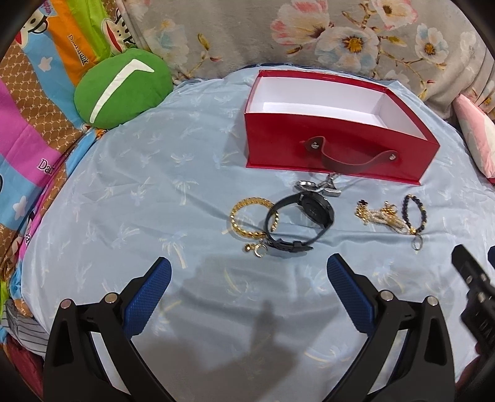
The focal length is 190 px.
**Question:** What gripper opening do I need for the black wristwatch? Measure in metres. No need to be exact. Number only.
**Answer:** 0.08

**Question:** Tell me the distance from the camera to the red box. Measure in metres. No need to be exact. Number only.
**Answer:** 0.21

